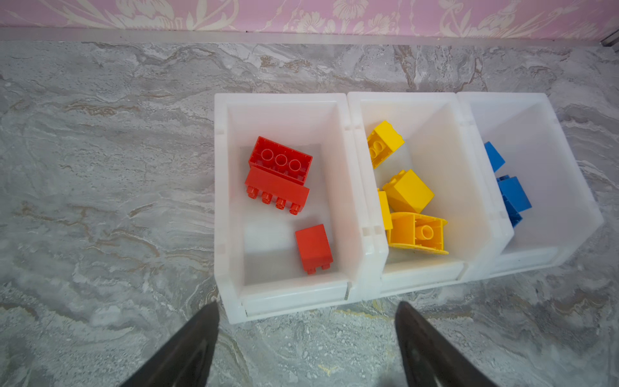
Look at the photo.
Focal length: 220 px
What's the distance to the point at <465, 28> from the camera position in metres?
Answer: 0.384
Measure how far the point at <122, 276> and the point at <121, 192> are from each other. [metres]
Answer: 0.080
Please report the distance between the lens and the point at <353, 39>. [metres]
Answer: 0.354
I need to know: is the point at <447, 299> nearer the camera than the point at <172, 295> is? (yes/no)
Answer: No
please estimate depth for the point at <557, 269>
[metres]
Answer: 0.280
please estimate depth for the point at <122, 276>
[metres]
Answer: 0.210
